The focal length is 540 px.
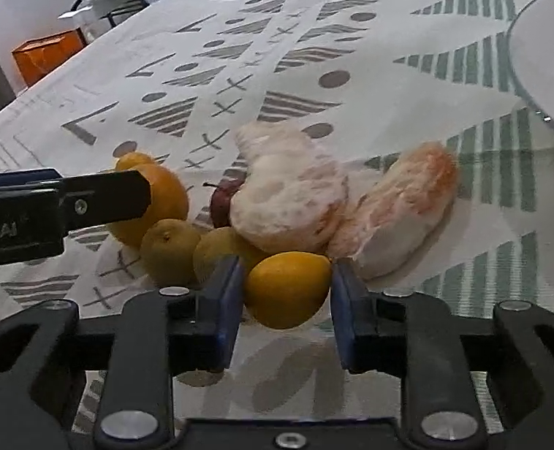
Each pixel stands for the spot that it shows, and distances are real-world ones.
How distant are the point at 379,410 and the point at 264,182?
9.9 centimetres

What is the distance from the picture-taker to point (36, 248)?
0.147 meters

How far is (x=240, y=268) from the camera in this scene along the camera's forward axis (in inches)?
4.85

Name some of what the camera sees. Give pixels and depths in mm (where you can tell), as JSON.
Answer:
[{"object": "small yellow-orange citrus", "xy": [287, 285], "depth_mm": 127}, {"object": "small red fruit", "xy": [223, 200]}]

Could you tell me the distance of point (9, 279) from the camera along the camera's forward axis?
0.840ft

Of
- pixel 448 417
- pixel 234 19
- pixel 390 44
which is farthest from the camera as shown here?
pixel 234 19

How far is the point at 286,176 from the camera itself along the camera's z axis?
0.215 m

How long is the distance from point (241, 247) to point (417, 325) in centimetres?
11.4

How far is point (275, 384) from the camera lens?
0.170m

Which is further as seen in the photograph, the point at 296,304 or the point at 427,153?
the point at 427,153

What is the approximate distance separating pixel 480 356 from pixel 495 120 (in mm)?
172

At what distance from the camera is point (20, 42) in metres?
2.508

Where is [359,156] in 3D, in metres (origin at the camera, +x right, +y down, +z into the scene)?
(0.037, -0.031, 0.244)

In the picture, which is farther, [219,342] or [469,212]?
[469,212]

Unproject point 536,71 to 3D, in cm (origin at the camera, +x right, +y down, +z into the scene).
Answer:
(10.7, -6.0, 20.0)

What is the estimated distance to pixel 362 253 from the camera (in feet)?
0.604

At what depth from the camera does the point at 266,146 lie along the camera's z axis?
0.782ft
